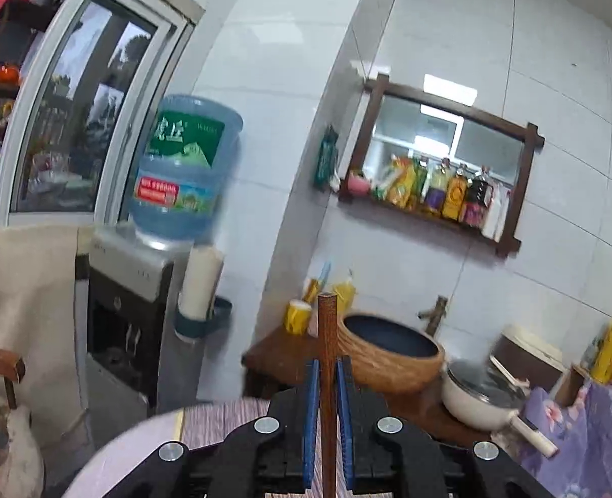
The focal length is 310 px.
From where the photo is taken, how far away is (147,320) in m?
0.698

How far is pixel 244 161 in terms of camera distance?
2.978ft

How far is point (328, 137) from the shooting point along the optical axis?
37.87 inches

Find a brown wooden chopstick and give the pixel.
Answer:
[326,453]

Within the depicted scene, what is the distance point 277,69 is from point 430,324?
1026 millimetres

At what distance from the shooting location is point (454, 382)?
74.2 centimetres

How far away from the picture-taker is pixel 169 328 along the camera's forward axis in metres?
0.744

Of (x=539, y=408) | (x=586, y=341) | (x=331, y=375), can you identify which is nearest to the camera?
(x=331, y=375)

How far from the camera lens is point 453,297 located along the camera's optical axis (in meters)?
1.102

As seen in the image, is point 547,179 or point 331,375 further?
point 547,179

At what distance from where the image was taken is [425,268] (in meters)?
1.136

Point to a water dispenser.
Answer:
[135, 312]

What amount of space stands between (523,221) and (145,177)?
4.288 feet

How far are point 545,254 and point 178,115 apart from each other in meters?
1.360

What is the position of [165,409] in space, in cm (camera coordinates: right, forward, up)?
(-44.9, 79.8, -48.1)

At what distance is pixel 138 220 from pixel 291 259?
51.2 centimetres

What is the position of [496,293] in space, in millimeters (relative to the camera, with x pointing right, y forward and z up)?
(748, 1050, -157)

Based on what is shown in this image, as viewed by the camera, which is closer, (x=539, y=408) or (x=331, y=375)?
(x=331, y=375)

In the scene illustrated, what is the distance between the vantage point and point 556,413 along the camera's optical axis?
0.602m
